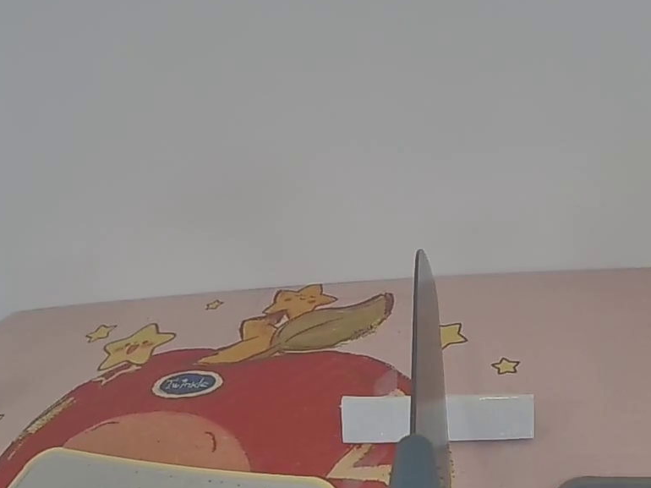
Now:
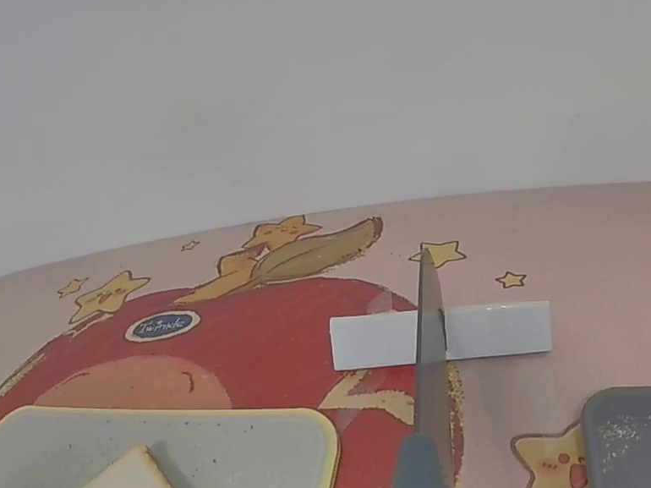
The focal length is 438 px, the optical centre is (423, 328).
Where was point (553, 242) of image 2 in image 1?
[547, 329]
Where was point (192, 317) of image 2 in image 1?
[215, 379]
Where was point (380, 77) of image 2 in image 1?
[397, 165]
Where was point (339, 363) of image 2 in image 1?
[347, 436]
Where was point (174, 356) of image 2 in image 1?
[198, 415]
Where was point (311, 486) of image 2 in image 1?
out of view
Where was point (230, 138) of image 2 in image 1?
[257, 209]
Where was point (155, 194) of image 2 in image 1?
[184, 253]
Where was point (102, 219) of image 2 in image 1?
[132, 270]
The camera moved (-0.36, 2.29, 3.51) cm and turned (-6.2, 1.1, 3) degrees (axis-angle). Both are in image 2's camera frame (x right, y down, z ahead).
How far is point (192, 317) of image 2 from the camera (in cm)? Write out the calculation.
Match in image 1: (215, 379)
Lens distortion: too large to triangulate
Depth by eye ≈ 31.1 cm
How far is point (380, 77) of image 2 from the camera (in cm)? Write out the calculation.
Match in image 1: (397, 165)
Lens distortion: too large to triangulate
Depth by eye ≈ 35.4 cm
